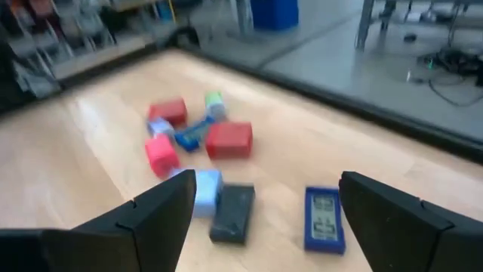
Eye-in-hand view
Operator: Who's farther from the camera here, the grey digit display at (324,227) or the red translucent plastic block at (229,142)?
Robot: red translucent plastic block
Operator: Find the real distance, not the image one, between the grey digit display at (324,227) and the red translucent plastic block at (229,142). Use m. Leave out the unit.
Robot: 0.15
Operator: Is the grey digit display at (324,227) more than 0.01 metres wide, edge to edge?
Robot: yes
